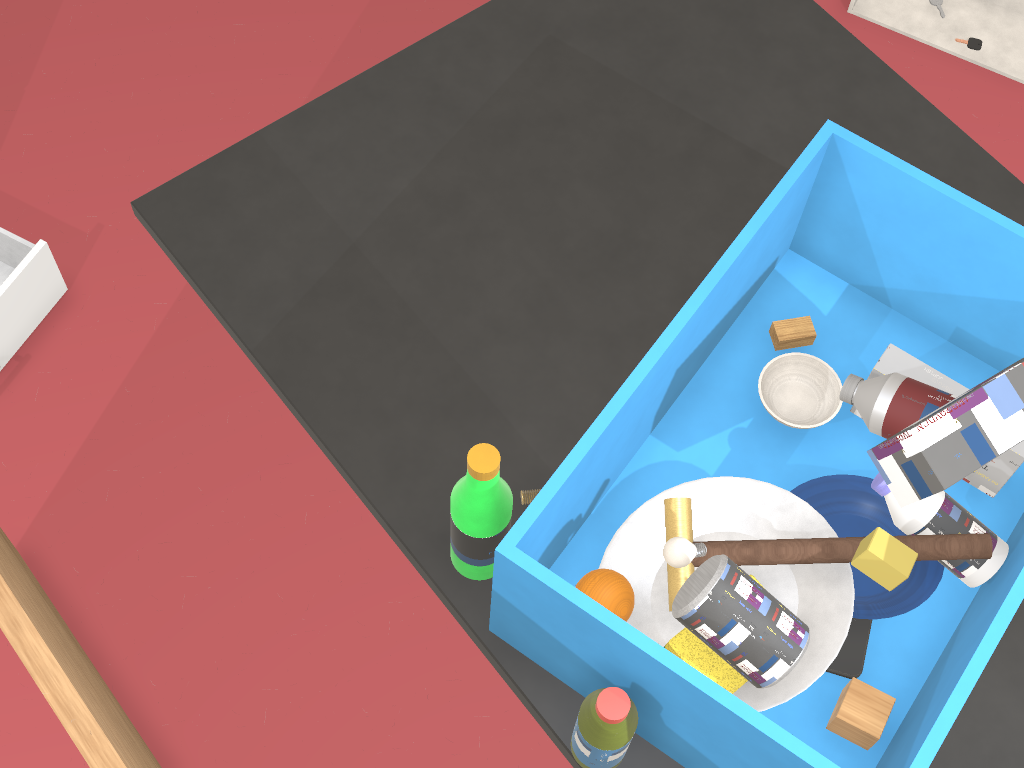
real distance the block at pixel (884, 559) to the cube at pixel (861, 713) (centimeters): 15
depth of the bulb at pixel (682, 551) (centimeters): 134
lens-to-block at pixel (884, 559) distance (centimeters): 132
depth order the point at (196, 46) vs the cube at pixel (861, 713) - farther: point at (196, 46)
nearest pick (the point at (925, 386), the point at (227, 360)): point at (925, 386)
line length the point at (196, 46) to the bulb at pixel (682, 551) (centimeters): 166
